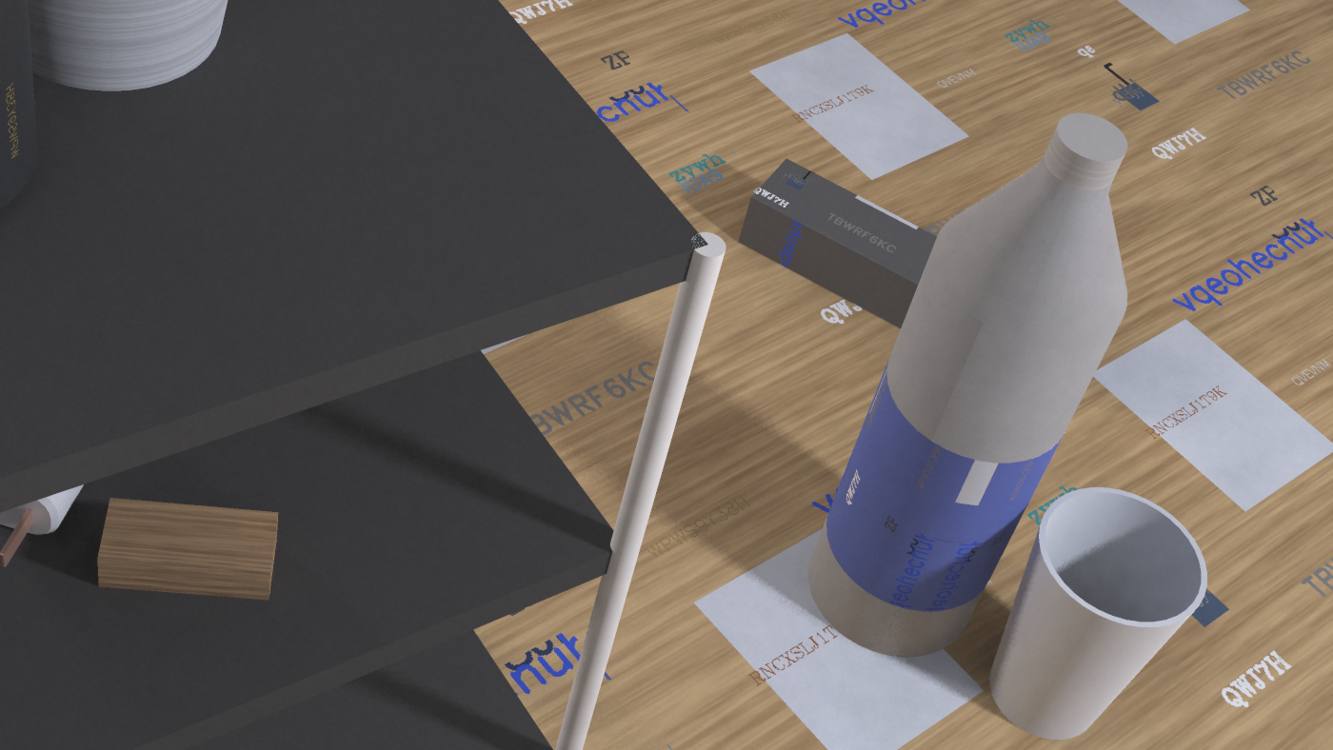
### So which is further, the block at (188, 549) or the cup at (1077, 641)?
The cup is deeper.

### Jaw opening for the block at (188, 549), in millimeters?
roughly 27 mm

### From end to end, how long is the cup at (1077, 641), in millimeters?
I'd guess 129 mm.

### How far is the bottle at (975, 398) located from the block at (188, 549), in millimeters?
Looks like 387 mm.

### Not the length, the width: how wide is the cup at (1077, 641), in millimeters?
I'd put it at 74 mm.

### What's the minimum gripper opening that fits around the bottle at (975, 398), in millimeters?
It's about 85 mm across.

### real length of the block at (188, 549), in millimeters?
51 mm.

